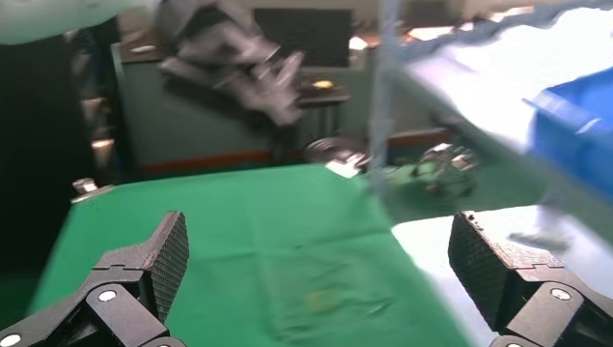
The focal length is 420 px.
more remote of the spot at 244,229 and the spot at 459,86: the spot at 244,229
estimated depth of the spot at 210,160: 263.7 cm
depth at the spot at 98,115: 216.1 cm
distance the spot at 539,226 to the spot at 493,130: 58.4 cm
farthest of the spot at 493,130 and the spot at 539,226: the spot at 539,226
